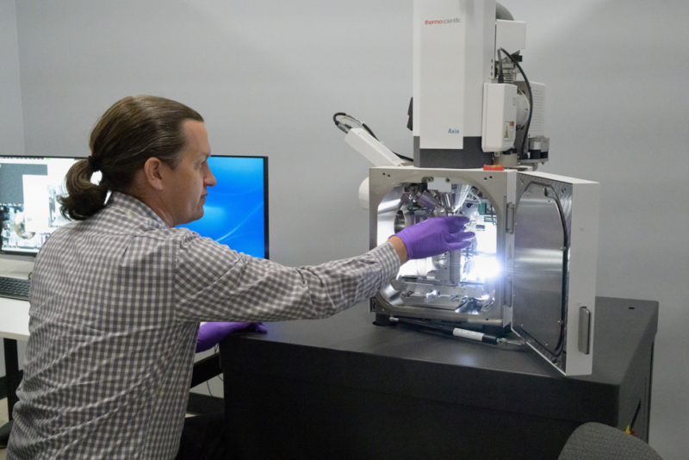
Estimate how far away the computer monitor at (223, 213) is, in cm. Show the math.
Endpoints: (237, 156), (237, 251)
Physical size: about 29.8 cm
Apparent size = 251 - 156 = 95 px
Focal length: about 590 px
Distance = focal length * physical size / apparent size = 590 * 29.8 / 95 = 185.1 cm
